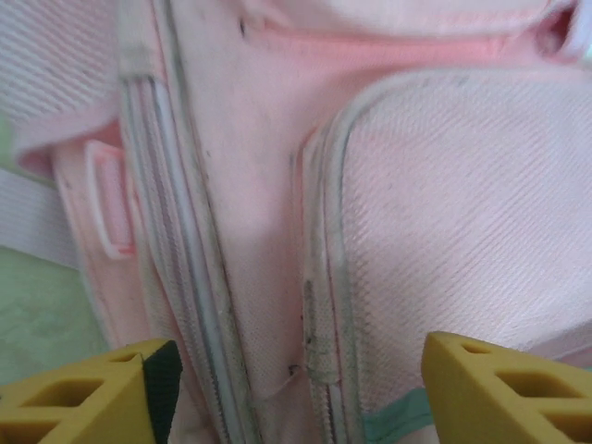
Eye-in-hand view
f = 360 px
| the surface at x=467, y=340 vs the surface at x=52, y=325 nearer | The surface at x=467, y=340 |
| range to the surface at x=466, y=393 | 0.07 meters |
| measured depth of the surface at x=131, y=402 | 0.07 meters |
